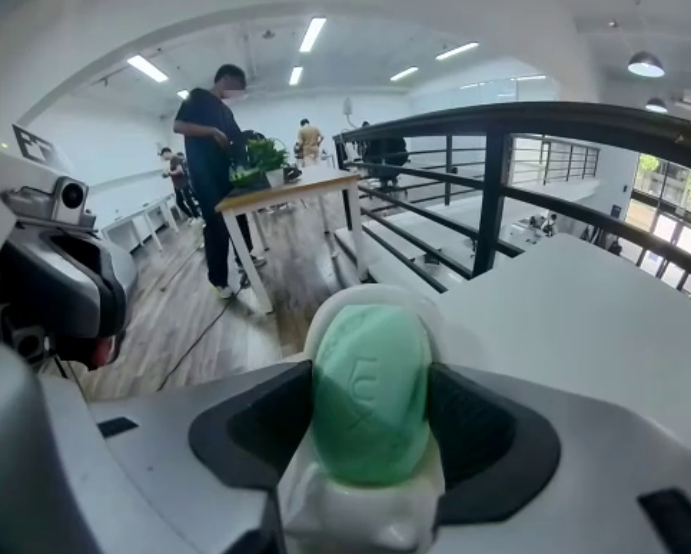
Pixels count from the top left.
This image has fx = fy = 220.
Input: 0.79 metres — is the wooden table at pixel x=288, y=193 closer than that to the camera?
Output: no
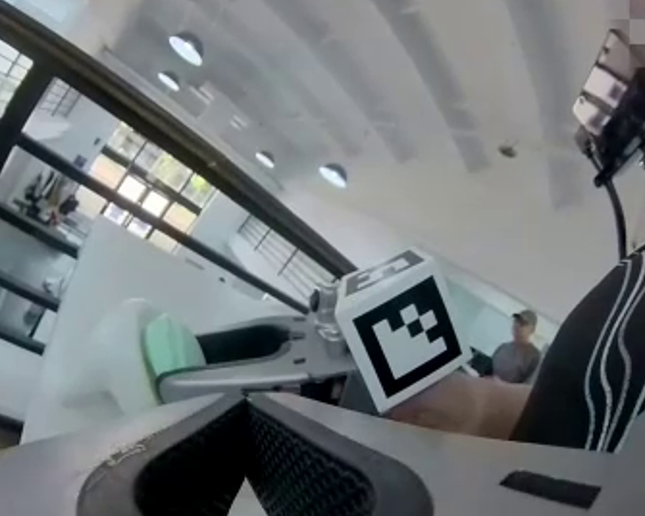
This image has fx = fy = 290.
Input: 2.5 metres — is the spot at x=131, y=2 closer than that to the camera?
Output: no
